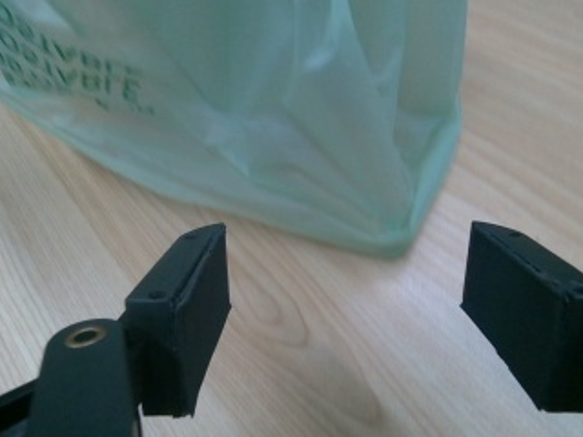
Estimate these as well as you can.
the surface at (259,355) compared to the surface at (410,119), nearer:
surface at (259,355)
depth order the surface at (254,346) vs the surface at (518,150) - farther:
surface at (518,150)
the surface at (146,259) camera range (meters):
0.175
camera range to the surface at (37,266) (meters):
0.177
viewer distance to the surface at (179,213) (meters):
0.188
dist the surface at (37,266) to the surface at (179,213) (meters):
0.064
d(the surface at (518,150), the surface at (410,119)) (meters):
0.057
